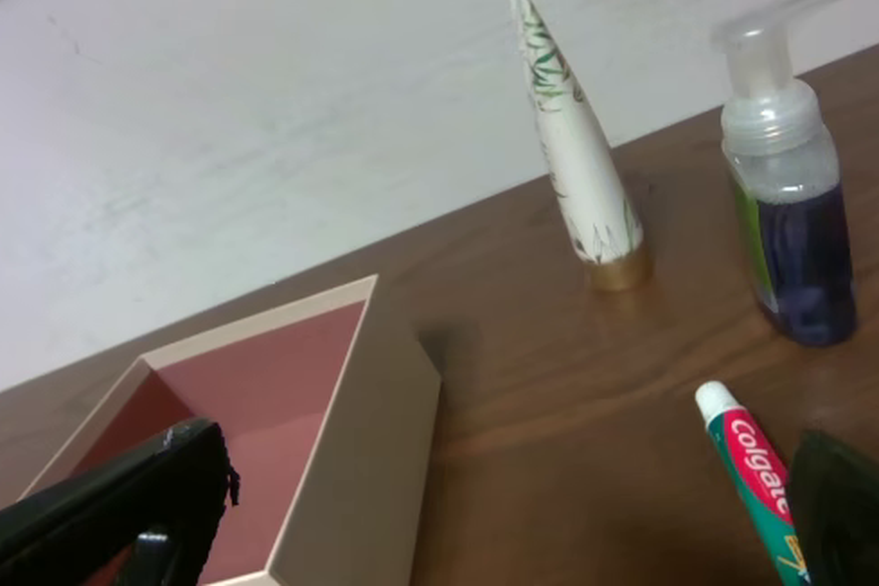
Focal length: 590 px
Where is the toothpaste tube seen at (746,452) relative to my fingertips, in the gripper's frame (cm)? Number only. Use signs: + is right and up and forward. 10.4, -10.4, 11.8
